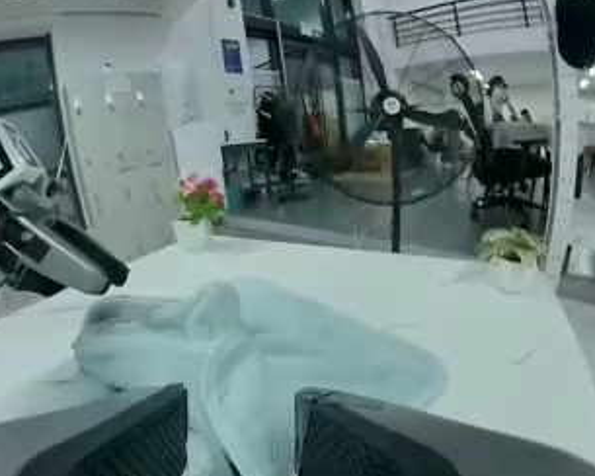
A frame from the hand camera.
What's the camera depth reading for the surface at x=471, y=205?
Answer:
261 centimeters
Report the point-to-point distance between the surface at x=406, y=160 and the surface at x=482, y=277.
Answer:
95 centimeters
the surface at x=158, y=198 further than 500 centimeters from cam
Answer:
nope
What's farther from the viewpoint: the surface at x=141, y=235 or the surface at x=488, y=51?
Answer:
the surface at x=488, y=51
how far away is the surface at x=482, y=277 from the camera in this shot
Answer:
40 centimeters
